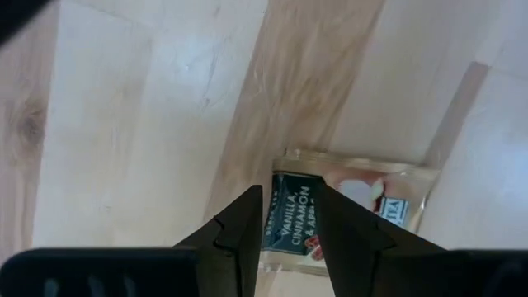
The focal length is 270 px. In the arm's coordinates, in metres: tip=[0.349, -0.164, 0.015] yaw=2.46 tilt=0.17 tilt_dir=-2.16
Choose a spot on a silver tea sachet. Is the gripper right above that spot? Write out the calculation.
Silver tea sachet: pixel (292, 213)
Going straight down, the gripper lands at: (287, 184)
Gap right in the picture ≈ 0.002 m
Gap up in the picture ≈ -0.014 m
Picture right, in the arm's axes = (cos(yaw), sin(yaw)) = (cos(2.46), sin(2.46)) = (-0.777, 0.630)
Picture up, in the arm's axes = (-sin(yaw), cos(yaw)) = (-0.630, -0.777)
Move = gap right × picture right + gap up × picture up = 0.002 × (-0.777, 0.630) + (-0.014) × (-0.630, -0.777) = (0.007, 0.012) m
Goal = tip + move = (0.349, -0.164) + (0.007, 0.012) = (0.356, -0.152) m
Distance to move = √(0.007² + 0.012²) = 0.014 m
Lined up (within 0.02 m)? 0.014 < 0.02, so yes
